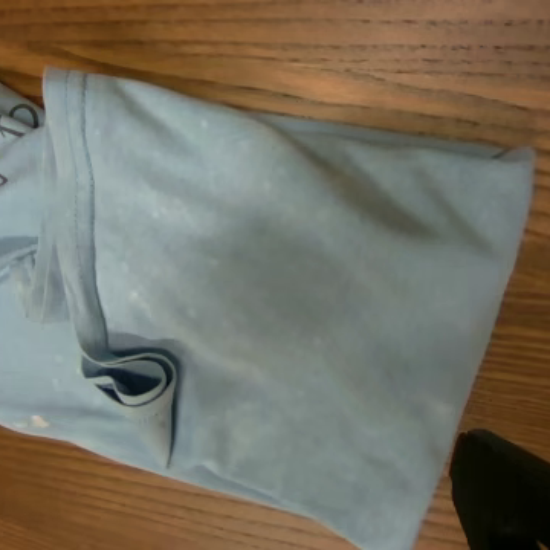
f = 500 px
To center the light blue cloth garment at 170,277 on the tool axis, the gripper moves 2.3cm left and 2.4cm down.
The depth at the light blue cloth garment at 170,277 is 22.5cm.
